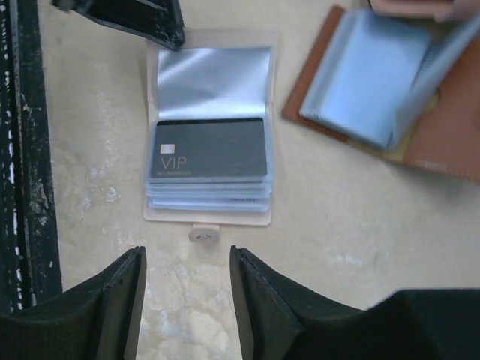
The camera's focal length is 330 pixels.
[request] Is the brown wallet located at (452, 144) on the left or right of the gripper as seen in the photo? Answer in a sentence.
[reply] To reach the brown wallet located at (452, 144), the hand has to go right.
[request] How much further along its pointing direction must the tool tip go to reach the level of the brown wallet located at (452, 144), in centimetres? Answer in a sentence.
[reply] The forward offset of the brown wallet located at (452, 144) from the gripper's fingertips along the approach axis is 10 centimeters.
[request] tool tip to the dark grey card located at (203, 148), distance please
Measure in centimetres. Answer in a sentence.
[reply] Measured from the fingertips, the dark grey card located at (203, 148) is 13 centimeters away.
